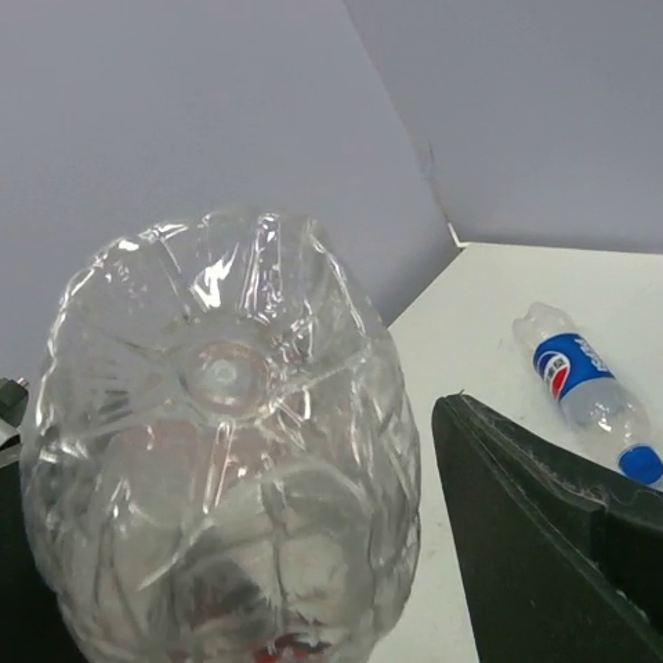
1. From the middle of the image, which direction, right or left, should a sideways sweep go so that it reaches the border having never met the bottle seen at x=602, y=410?
left
2. If the bottle seen at x=602, y=410 is the target, which direction of camera turn would correct the aim, left or right?
right
